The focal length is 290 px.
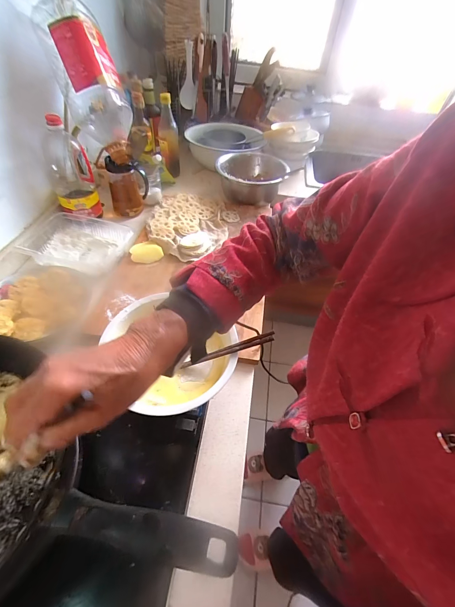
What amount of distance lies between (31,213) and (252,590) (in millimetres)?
1315

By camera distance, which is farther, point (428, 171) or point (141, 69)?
point (141, 69)

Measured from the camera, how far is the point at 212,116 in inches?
48.26

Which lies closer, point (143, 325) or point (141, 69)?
point (143, 325)

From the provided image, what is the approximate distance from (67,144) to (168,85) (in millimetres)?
608

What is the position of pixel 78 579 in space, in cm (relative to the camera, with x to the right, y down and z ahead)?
(-18.5, 34.3, 36.2)

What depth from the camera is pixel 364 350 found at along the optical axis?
0.225 meters

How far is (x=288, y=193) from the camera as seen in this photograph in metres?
1.085

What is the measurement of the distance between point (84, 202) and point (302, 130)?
2.627 feet

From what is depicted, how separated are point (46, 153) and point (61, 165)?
43mm

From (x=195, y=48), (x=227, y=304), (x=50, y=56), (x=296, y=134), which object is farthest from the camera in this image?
(x=296, y=134)

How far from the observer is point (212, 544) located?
0.224 m

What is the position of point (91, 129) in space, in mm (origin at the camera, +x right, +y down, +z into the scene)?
(-358, -457, 765)

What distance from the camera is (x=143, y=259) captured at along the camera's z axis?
0.712 m

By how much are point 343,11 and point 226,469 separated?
1816 millimetres

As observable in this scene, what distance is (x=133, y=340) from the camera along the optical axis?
9.83 inches

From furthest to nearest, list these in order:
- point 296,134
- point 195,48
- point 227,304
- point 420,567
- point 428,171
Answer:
point 296,134
point 195,48
point 227,304
point 428,171
point 420,567

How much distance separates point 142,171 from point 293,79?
0.873 m

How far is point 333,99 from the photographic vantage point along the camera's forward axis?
1.305 meters

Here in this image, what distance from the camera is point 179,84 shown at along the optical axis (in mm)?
1120

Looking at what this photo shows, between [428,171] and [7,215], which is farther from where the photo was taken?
[7,215]

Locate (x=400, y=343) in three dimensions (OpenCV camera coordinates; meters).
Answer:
(0.119, 0.027, 0.200)

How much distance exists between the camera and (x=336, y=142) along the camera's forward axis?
1.332 meters
